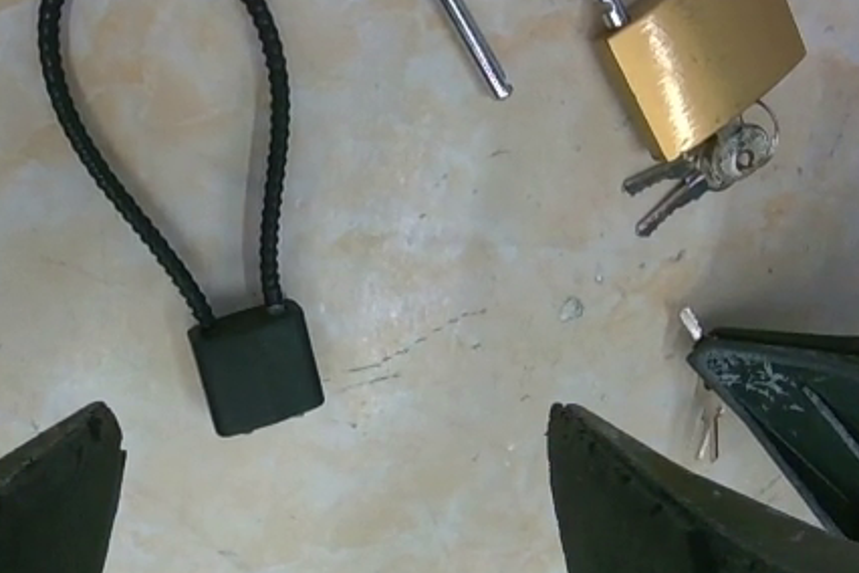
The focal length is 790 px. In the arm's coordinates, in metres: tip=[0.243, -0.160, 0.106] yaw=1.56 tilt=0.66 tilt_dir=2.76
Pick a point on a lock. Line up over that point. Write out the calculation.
Lock: pixel (694, 53)
Spot straight below the gripper: (265, 326)
Gap right in the image ≈ 0.130 m
Gap up in the image ≈ 0.074 m
Image right, in the arm's axes = (cos(yaw), sin(yaw)) = (cos(1.56), sin(1.56)) = (0.011, 1.000)
Image up, in the arm's axes = (-sin(yaw), cos(yaw)) = (-1.000, 0.011)
Move = gap right * image right + gap up * image up = 0.130 * (0.011, 1.000) + 0.074 * (-1.000, 0.011) = (-0.073, 0.131) m
New position = tip + move = (0.243, -0.160) + (-0.073, 0.131) = (0.170, -0.029) m
Distance to move = sqrt((-0.073)^2 + 0.131^2) = 0.150 m
Lined up before moving (within 0.02 m)? 0.150 >= 0.02, so no
